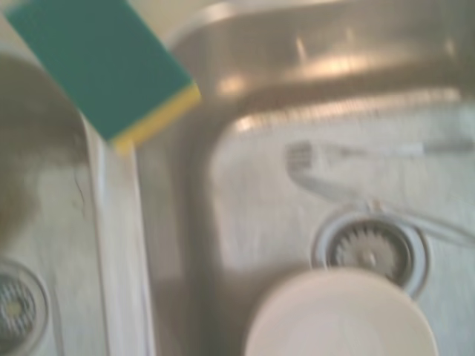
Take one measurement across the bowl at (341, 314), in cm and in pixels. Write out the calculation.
Real size ~ 13.4 cm
Edge pixels: (257, 311), (421, 311)
Size in the image = 421 - 257 = 164 px
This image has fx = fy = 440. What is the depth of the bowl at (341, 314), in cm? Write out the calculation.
Distance from the camera = focal length * real size / size in the image = 440 * 13.4 / 164 = 36.0 cm
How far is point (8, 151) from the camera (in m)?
0.47
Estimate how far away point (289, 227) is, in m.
0.47
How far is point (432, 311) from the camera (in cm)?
46.2
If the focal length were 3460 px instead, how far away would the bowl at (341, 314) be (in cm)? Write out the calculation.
Distance from the camera = focal length * real size / size in the image = 3460 * 13.4 / 164 = 282.7 cm
